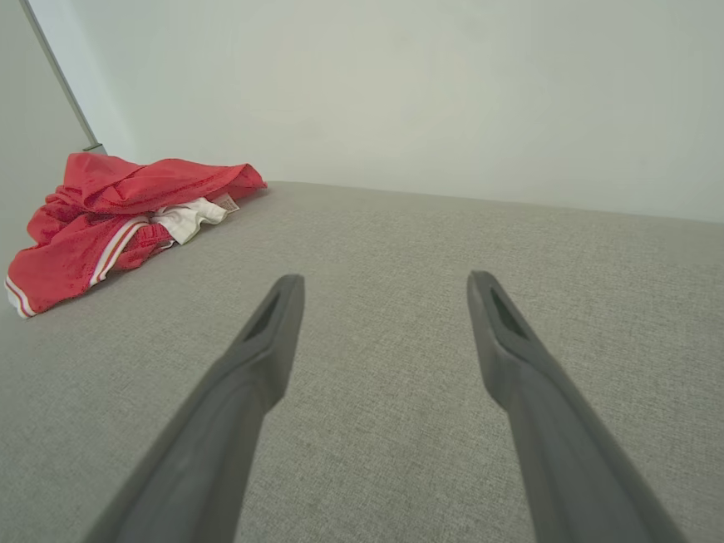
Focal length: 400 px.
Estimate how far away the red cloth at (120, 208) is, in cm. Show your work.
Physical size ≈ 12.4 cm
Edges: (95, 155), (145, 259)
Size in the image = √((145 - 95)² + (259 - 155)²) = 115 px
Depth = focal length · physical size / size in the image = 400 · 12.4 / 115 = 43.1 cm
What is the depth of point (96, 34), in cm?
89.3
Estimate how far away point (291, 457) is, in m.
0.214
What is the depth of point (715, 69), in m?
0.411
